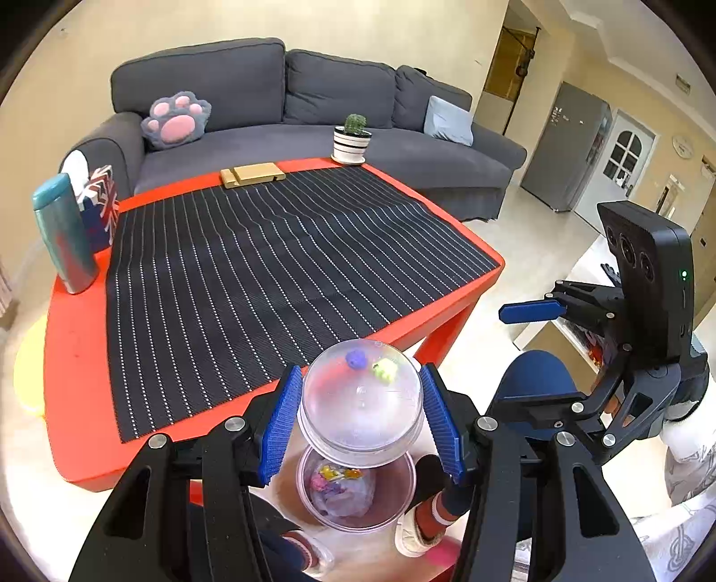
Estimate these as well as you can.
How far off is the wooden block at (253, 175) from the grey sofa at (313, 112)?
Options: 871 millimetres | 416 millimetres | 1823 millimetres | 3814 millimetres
871 millimetres
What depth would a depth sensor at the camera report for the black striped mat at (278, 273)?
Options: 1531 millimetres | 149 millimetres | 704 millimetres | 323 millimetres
323 millimetres
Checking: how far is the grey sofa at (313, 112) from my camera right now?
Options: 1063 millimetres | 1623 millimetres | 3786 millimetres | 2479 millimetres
1063 millimetres
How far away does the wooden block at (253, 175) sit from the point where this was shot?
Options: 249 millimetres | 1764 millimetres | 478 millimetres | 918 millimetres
478 millimetres
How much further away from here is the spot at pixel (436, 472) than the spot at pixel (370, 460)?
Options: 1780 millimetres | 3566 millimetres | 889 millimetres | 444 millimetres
444 millimetres
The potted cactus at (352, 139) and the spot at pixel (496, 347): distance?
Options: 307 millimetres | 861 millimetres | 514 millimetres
861 millimetres
